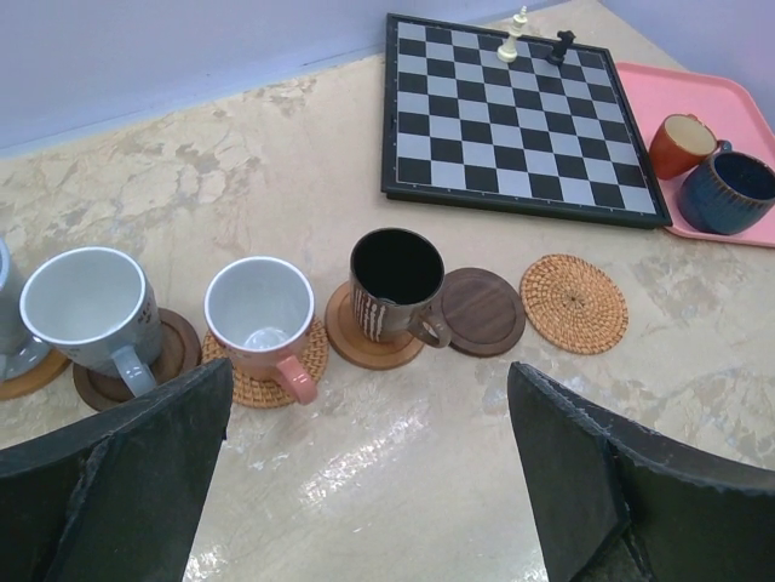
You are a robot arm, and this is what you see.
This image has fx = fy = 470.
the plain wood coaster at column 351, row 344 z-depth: 39.1 cm
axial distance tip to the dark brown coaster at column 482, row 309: 19.4 cm
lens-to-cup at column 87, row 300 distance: 31.7 cm
